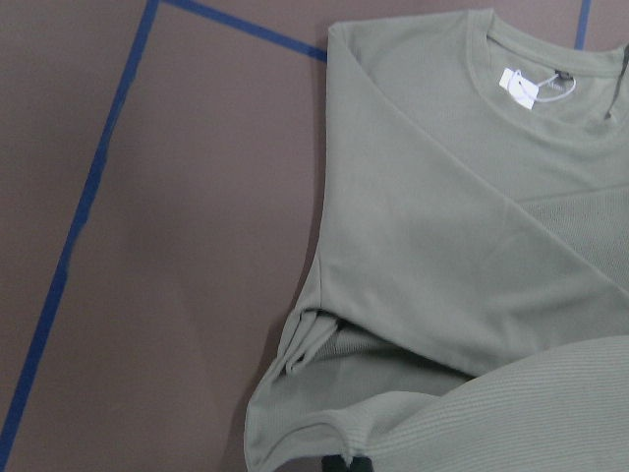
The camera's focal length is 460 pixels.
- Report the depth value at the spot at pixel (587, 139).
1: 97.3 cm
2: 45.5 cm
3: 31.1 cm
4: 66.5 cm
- 2
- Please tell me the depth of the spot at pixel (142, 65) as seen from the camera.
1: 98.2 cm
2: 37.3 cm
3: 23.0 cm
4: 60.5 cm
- 2
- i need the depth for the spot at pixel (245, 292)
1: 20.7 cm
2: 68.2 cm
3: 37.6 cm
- 3
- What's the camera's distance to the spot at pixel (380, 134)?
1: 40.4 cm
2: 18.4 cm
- 1
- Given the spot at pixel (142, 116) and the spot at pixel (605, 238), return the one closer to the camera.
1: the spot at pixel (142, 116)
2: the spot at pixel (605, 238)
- 1
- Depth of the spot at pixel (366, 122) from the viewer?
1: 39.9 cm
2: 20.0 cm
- 1
